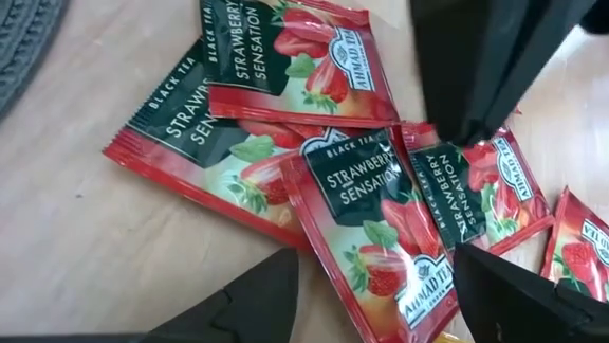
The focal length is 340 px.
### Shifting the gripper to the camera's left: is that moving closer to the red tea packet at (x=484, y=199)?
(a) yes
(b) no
(b)

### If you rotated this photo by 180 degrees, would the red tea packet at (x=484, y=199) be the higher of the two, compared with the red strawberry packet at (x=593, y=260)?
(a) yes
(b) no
(b)

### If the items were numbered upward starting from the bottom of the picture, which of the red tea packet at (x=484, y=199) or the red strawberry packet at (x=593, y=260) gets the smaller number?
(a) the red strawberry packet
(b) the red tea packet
(a)

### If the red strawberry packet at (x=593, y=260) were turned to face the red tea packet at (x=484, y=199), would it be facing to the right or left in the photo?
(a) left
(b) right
(a)

